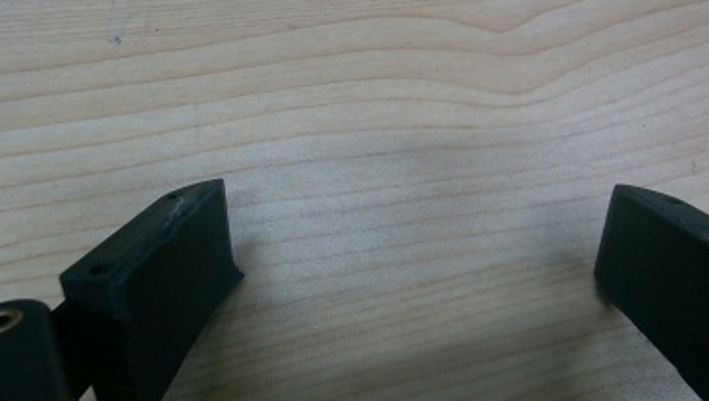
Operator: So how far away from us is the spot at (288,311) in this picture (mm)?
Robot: ~98 mm.
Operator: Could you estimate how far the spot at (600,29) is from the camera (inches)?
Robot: ~5.0 in.
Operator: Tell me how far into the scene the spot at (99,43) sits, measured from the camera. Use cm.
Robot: ~13.5 cm.
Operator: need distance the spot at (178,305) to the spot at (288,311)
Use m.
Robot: ~0.031 m.
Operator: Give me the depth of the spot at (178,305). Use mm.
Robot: ~71 mm.
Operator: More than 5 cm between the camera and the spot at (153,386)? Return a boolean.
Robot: True
